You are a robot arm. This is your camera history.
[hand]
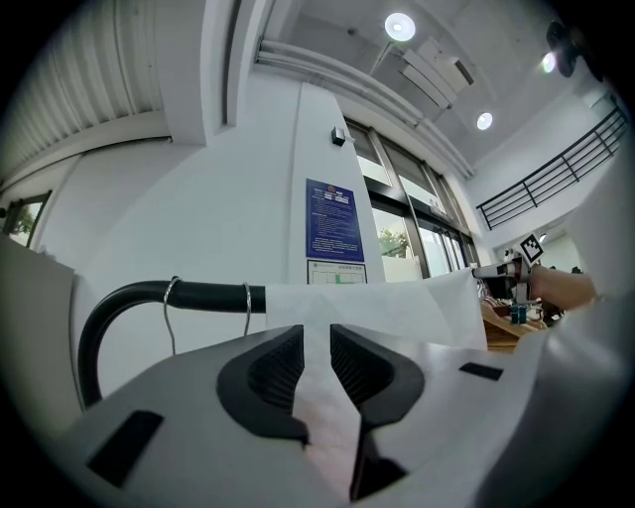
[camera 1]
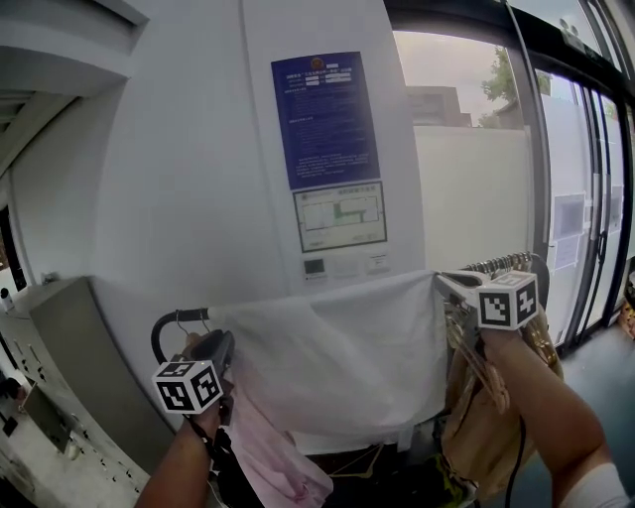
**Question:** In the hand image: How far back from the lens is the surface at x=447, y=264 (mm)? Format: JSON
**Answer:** {"answer_mm": 1753}

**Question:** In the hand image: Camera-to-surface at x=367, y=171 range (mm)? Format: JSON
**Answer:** {"answer_mm": 1799}

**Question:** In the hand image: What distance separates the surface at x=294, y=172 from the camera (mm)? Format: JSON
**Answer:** {"answer_mm": 760}

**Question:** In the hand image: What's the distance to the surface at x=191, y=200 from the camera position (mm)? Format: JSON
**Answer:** {"answer_mm": 521}

